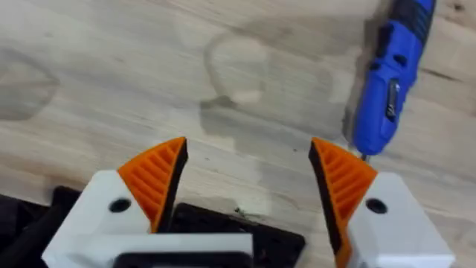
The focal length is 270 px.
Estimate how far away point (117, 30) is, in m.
0.306
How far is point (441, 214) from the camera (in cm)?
37.5
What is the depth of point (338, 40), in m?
0.302
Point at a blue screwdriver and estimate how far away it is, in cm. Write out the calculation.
Pixel: (390, 78)
Opposite edges: (368, 70), (412, 83)
Size in pixels = sqrt((412 - 368)^2 + (83 - 70)^2) = 46 px
Real size: about 4.5 cm
Depth = focal length * real size / size in pixels = 270 * 4.5 / 46 = 26.4 cm
